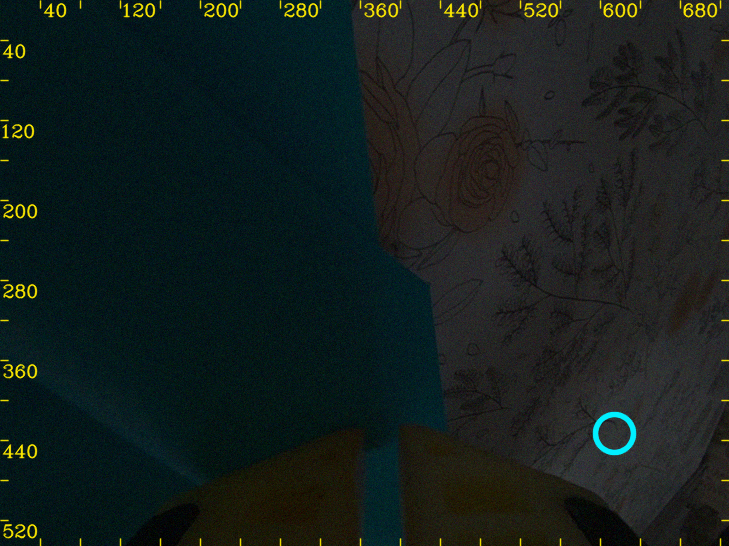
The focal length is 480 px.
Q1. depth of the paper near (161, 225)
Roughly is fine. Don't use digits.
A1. six centimetres

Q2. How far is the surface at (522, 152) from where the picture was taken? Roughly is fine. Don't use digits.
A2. eleven centimetres

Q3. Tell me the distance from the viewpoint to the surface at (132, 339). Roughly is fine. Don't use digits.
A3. six centimetres

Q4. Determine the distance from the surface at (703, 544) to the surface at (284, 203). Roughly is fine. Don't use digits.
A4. eighty centimetres

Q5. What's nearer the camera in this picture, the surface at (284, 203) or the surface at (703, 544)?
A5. the surface at (284, 203)

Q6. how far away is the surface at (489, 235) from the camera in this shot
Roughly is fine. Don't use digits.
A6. twelve centimetres

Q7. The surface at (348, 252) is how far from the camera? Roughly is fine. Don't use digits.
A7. eight centimetres

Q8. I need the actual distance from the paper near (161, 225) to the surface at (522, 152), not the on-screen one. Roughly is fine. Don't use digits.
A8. nine centimetres

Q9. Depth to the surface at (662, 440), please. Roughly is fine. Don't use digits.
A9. thirty-five centimetres

